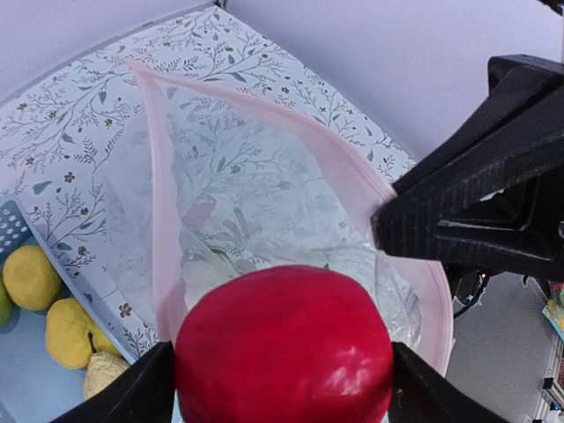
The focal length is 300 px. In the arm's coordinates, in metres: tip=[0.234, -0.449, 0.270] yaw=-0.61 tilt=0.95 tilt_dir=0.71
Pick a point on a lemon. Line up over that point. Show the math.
Lemon: pixel (32, 281)
Going straight down, the gripper lands at: (280, 359)
Gap right in the image ≈ -0.204 m
Gap up in the image ≈ 0.040 m
Image right, in the arm's axes = (cos(yaw), sin(yaw)) = (cos(-0.61), sin(-0.61)) = (0.820, -0.573)
Image up, in the arm's axes = (-sin(yaw), cos(yaw)) = (0.573, 0.820)
Move = gap right × image right + gap up × image up = -0.204 × (0.820, -0.573) + 0.040 × (0.573, 0.820) = (-0.144, 0.150) m
Goal = tip + move = (0.234, -0.449) + (-0.144, 0.150) = (0.090, -0.299) m
Length of the move = √((-0.144)² + 0.150²) = 0.208 m
Lined up already (within 0.02 m)? 0.208 ≥ 0.02, so no
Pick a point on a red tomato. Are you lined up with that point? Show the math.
Red tomato: pixel (285, 344)
Going straight down, the gripper lands at: (280, 359)
Gap right in the image ≈ -0.008 m
Gap up in the image ≈ 0.004 m
Image right, in the arm's axes = (cos(yaw), sin(yaw)) = (cos(-0.61), sin(-0.61)) = (0.820, -0.573)
Image up, in the arm's axes = (-sin(yaw), cos(yaw)) = (0.573, 0.820)
Move = gap right × image right + gap up × image up = -0.008 × (0.820, -0.573) + 0.004 × (0.573, 0.820) = (-0.004, 0.008) m
Goal = tip + move = (0.234, -0.449) + (-0.004, 0.008) = (0.230, -0.441) m
Length of the move = √((-0.004)² + 0.008²) = 0.009 m
Lined up (within 0.02 m)? 0.009 < 0.02, so yes
